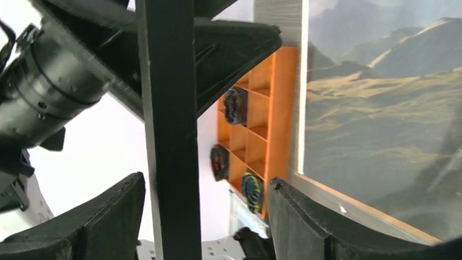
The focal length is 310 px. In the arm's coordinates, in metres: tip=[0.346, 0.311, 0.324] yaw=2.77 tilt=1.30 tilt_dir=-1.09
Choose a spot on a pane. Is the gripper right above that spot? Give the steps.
Pane: pixel (407, 20)
Where the gripper would land: right of the picture
Offset right in the picture ≈ -0.135 m
Offset up in the picture ≈ 0.117 m
Picture right, in the arm's axes = (cos(yaw), sin(yaw)) = (cos(2.77), sin(2.77)) = (-0.932, 0.363)
Picture up, in the arm's axes = (-sin(yaw), cos(yaw)) = (-0.363, -0.932)
Move = offset right × picture right + offset up × picture up = -0.135 × (-0.932, 0.363) + 0.117 × (-0.363, -0.932) = (0.083, -0.158) m
Goal = tip + move = (0.346, 0.311) + (0.083, -0.158) = (0.429, 0.153) m
Distance to move = √(0.083² + (-0.158)²) = 0.178 m
Lined up (within 0.02 m)? 0.178 ≥ 0.02, so no
